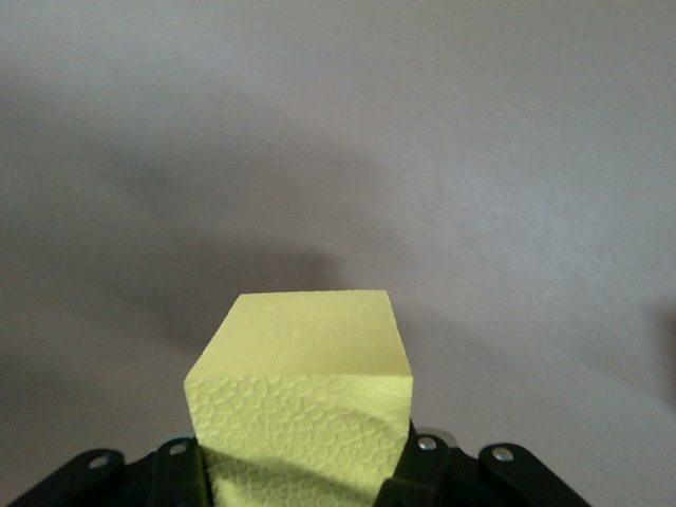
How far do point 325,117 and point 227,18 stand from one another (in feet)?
0.23

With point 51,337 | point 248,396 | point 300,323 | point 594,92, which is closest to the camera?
point 248,396

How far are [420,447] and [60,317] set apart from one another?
224 mm

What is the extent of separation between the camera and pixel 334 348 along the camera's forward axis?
0.385 feet

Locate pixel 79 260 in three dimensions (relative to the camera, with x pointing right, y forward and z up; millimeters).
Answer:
(-148, 230, -3)

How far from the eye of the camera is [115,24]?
207 millimetres

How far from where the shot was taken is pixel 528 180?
20.4 centimetres

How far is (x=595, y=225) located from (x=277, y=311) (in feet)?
0.55

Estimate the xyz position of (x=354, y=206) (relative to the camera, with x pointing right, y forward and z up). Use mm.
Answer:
(7, 213, 25)

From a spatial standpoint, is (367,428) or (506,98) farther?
(506,98)

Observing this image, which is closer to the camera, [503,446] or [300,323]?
[503,446]

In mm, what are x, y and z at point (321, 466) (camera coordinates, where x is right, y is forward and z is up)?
(-5, 111, -58)

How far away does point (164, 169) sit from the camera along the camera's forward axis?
0.715 feet

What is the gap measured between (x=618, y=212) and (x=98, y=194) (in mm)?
273

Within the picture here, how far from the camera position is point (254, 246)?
0.726 ft

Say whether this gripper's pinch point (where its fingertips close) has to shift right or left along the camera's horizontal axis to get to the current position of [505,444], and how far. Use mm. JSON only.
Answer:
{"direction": "right", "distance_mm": 56}

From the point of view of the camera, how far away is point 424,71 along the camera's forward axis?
19.9cm

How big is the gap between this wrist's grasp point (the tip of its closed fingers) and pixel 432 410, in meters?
0.10

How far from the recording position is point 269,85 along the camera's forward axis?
20.6 centimetres

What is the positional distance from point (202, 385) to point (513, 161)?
17.6cm

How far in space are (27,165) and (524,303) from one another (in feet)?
0.92

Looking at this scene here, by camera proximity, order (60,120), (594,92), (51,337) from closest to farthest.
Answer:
(594,92), (60,120), (51,337)

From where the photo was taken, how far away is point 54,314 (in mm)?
237

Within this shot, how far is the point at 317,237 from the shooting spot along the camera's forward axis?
21.8 cm

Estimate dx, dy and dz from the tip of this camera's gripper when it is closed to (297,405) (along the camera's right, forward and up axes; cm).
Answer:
(0.0, -5.8, 2.1)

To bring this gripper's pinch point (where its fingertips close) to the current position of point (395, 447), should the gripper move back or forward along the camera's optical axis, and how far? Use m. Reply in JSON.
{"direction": "back", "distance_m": 0.053}

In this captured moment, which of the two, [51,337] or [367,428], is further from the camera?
[51,337]
